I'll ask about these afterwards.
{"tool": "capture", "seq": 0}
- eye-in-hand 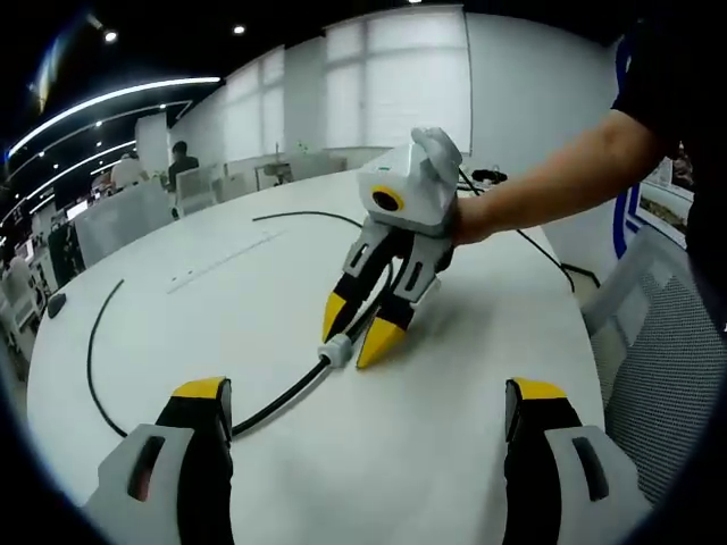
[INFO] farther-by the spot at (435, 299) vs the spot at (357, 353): 2.9 inches.
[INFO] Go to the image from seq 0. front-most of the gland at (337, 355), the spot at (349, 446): The spot at (349, 446).
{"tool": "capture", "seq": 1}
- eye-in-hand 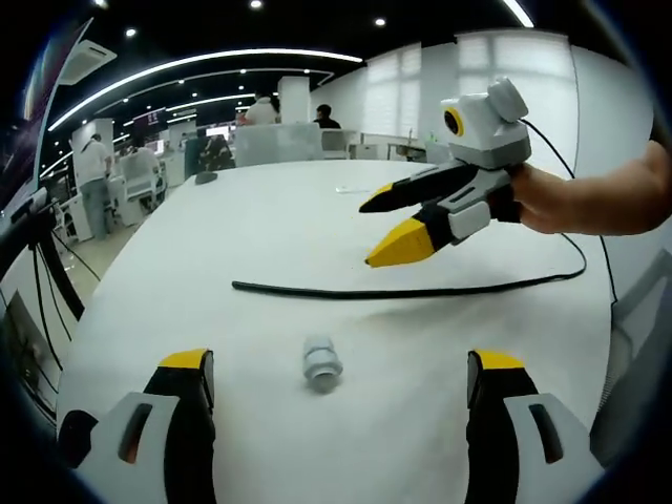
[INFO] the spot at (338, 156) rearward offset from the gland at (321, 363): 109.1 inches.
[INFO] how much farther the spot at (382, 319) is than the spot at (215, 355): 1.7 inches.
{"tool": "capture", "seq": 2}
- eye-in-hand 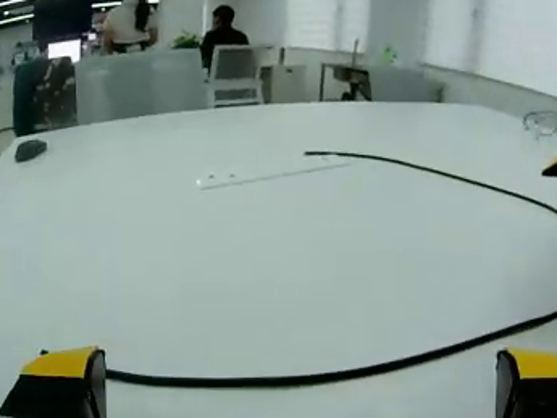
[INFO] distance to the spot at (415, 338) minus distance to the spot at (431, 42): -89.6 inches.
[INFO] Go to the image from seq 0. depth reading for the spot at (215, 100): 117.9 inches.
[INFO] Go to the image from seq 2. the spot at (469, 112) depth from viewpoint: 57.9 inches.
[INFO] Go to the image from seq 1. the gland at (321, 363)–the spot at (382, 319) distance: 3.1 inches.
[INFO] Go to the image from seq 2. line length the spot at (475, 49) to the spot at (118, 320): 115.7 inches.
